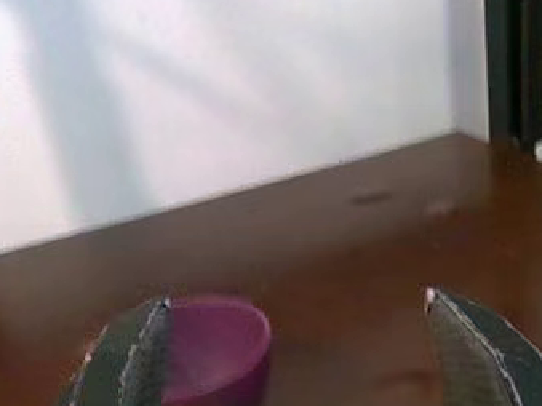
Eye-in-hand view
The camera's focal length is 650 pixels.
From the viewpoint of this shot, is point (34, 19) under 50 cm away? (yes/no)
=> No.
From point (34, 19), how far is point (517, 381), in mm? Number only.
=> 795
